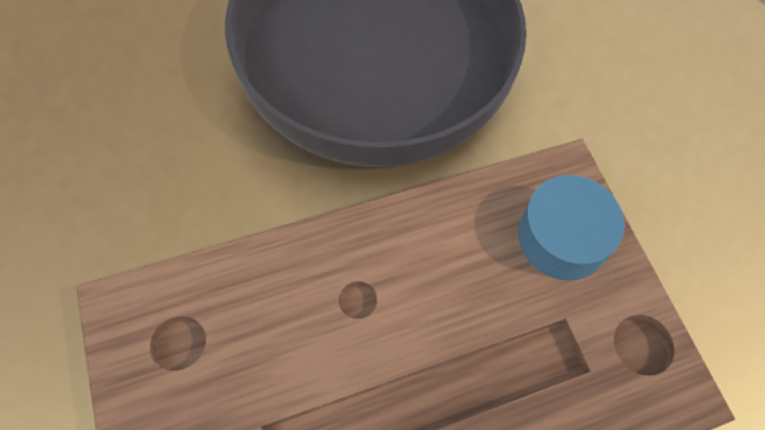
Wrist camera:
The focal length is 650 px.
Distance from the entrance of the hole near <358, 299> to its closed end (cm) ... 0.4 centimeters
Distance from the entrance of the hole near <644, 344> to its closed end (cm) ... 0.5 centimeters
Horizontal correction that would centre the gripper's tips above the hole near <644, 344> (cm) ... 7.7 centimeters
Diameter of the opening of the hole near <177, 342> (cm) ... 1.5 centimeters
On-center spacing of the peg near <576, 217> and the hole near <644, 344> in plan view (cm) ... 3.7 centimeters
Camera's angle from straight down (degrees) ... 25°
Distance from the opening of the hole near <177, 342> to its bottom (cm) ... 0.5 centimeters
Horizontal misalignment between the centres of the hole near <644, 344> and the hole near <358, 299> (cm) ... 8.0 centimeters
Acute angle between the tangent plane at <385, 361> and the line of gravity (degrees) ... 90°
